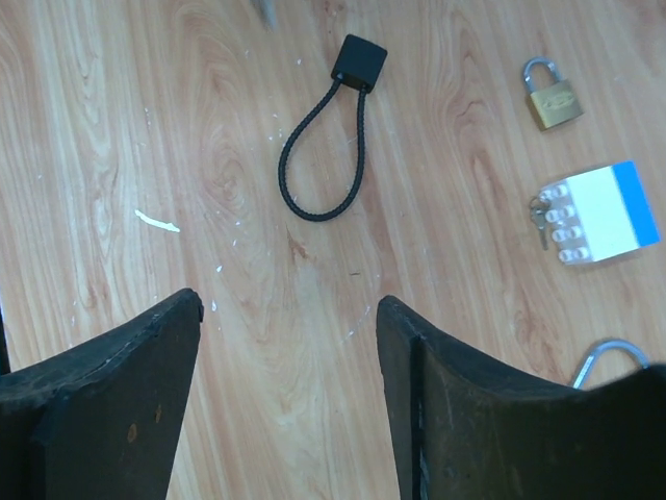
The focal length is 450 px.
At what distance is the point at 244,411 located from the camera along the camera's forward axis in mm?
303

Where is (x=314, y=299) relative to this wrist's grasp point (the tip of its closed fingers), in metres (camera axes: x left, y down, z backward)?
(-0.002, 0.018, -0.172)

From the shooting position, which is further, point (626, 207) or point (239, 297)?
point (626, 207)

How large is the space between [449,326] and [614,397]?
0.306 meters

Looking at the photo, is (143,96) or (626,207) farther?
(626,207)

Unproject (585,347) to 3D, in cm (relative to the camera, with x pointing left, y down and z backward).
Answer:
(-19.4, 7.5, -35.5)

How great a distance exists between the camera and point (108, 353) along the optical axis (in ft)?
0.291

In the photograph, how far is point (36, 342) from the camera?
0.928ft

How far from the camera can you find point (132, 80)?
1.032 feet

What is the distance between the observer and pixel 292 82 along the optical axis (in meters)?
0.337

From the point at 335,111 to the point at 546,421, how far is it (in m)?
0.318

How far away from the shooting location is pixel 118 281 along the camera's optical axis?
0.974 ft

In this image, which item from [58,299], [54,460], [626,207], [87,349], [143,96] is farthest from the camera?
[626,207]

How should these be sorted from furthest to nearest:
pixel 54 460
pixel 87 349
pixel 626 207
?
pixel 626 207 → pixel 87 349 → pixel 54 460

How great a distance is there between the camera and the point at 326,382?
1.035ft

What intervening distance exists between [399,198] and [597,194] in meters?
0.143

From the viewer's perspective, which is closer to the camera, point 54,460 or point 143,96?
point 54,460

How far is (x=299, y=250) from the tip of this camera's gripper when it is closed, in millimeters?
175

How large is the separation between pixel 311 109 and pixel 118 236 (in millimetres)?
168

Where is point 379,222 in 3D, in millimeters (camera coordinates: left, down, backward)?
(-34, -21, -336)

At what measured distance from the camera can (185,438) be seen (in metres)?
0.294

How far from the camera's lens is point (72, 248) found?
0.294m

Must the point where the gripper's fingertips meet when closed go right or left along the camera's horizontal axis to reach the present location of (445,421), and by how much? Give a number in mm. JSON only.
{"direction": "right", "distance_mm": 35}

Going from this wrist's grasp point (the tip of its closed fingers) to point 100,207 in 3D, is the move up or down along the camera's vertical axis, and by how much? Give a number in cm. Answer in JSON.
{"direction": "up", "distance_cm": 4.7}

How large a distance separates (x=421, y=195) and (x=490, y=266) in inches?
2.97

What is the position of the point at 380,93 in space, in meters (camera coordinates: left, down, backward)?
(-0.036, -0.122, -0.349)

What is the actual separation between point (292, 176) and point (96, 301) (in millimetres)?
162
